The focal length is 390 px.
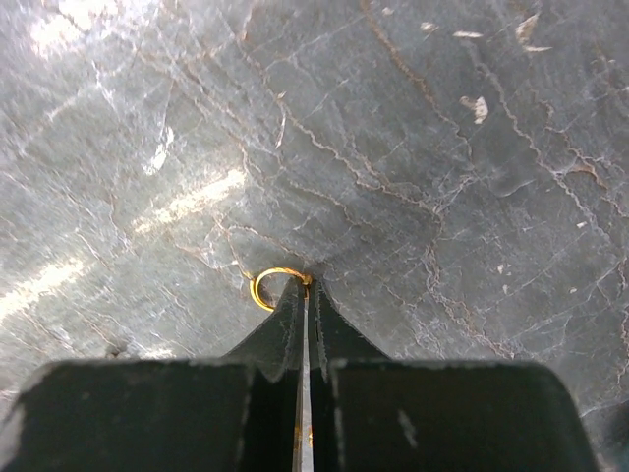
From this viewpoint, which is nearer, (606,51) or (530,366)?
(530,366)

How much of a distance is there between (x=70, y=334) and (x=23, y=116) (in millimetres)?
91

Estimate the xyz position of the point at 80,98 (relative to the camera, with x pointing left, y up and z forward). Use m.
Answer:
(0.074, 0.044, 0.121)

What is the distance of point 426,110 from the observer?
125mm

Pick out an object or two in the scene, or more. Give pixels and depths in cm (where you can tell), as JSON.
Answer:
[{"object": "small gold ring", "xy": [256, 291]}, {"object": "table", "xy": [441, 197], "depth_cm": 13.9}]

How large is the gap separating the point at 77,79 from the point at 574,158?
167 mm

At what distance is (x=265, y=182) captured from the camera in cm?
13.5

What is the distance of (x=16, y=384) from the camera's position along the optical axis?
6.90 inches

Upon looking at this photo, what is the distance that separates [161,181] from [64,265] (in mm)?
55

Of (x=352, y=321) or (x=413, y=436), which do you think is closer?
(x=413, y=436)

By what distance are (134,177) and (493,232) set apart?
0.133 m

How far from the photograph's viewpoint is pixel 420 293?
0.158 metres

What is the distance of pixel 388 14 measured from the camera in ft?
0.370

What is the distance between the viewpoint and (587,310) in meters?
0.164

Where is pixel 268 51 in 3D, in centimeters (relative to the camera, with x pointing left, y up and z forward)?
(1.3, 5.6, 11.6)

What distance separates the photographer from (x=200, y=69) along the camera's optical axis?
0.118m

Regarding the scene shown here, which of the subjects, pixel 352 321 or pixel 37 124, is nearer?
pixel 37 124

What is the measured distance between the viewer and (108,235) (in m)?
0.143
